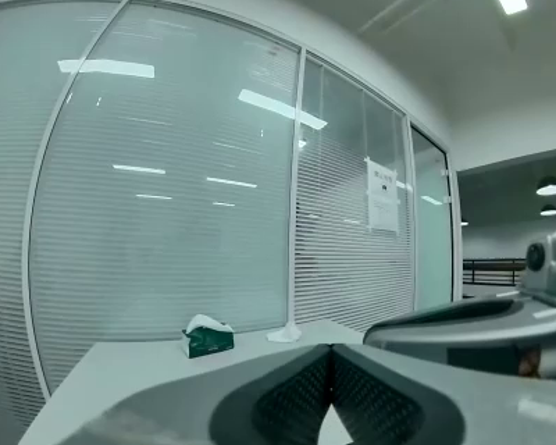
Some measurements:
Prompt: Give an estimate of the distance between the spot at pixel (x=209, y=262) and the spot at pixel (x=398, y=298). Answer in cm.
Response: approximately 120.2 centimetres

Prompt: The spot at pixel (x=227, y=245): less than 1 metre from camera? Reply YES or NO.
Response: YES

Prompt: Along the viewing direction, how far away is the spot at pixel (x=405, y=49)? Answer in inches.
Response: approximately 63.4 inches

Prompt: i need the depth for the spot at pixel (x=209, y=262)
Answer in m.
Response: approximately 0.821 metres

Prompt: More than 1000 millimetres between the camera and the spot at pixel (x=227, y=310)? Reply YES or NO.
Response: NO

